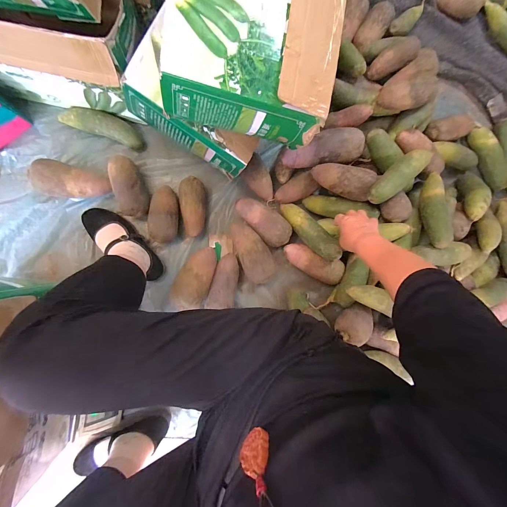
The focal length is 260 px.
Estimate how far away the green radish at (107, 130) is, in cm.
66.3
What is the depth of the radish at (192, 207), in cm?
67.8
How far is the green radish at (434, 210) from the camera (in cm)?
61.1
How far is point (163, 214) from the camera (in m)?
0.632
